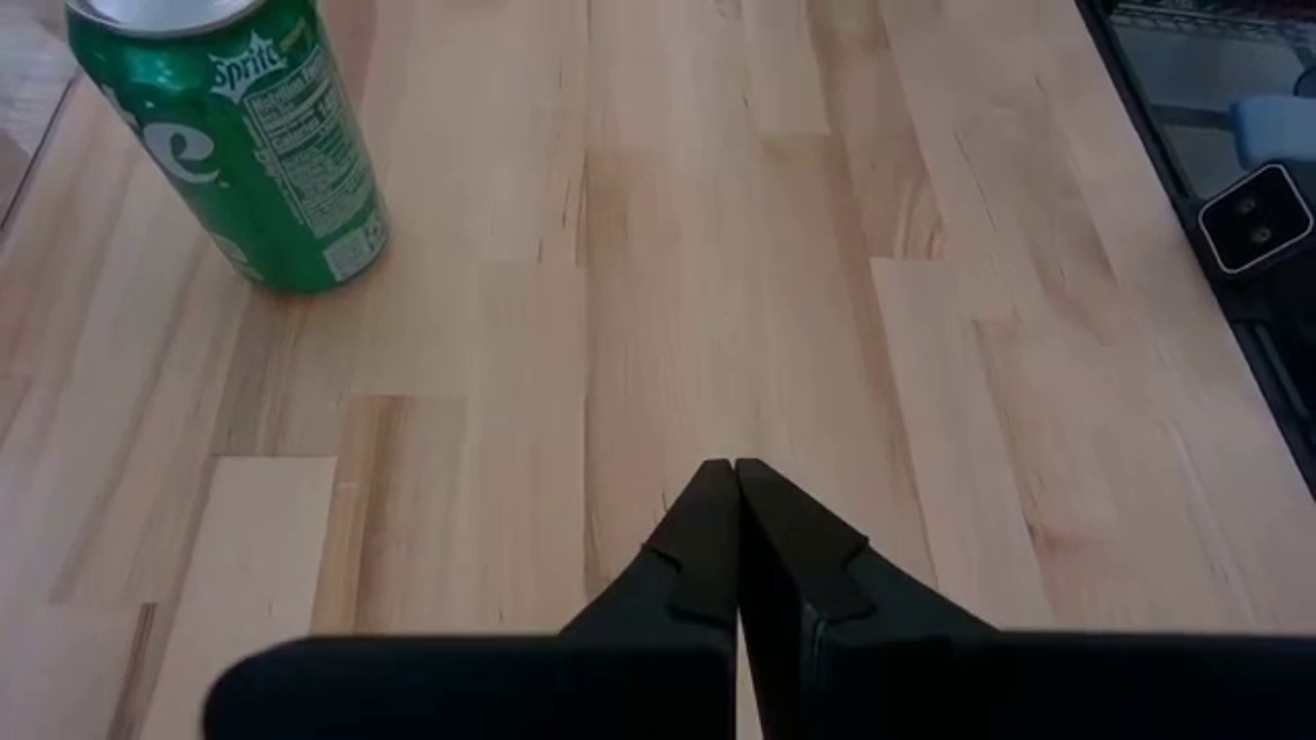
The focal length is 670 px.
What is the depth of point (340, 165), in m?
0.24
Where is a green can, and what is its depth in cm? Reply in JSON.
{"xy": [212, 70], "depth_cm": 18.5}
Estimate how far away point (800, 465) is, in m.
0.28
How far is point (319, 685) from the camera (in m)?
0.04
